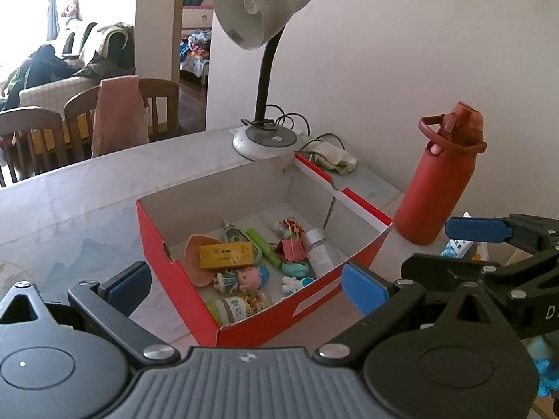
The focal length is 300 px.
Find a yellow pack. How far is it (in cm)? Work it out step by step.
Position in the image: (225, 256)
Edges: (199, 259), (256, 253)
Apparent size = sqrt((256 - 199)^2 + (259 - 253)^2) = 57 px
Physical size ≈ 7.4 cm
Depth = focal length * physical size / apparent size = 300 * 7.4 / 57 = 38.9 cm
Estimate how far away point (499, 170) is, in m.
0.467
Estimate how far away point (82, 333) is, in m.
0.058
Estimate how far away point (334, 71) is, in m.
0.739
